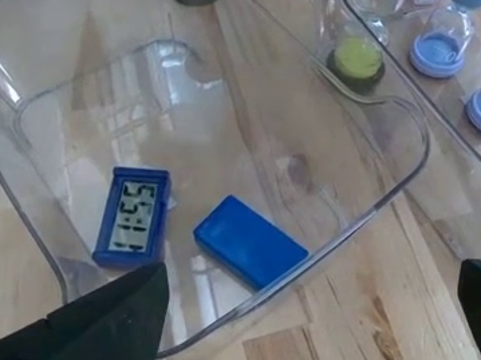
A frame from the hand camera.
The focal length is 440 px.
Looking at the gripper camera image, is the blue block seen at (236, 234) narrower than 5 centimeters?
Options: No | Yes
Yes
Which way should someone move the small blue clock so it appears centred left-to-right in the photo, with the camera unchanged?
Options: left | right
right
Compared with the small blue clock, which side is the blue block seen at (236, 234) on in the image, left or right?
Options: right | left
right
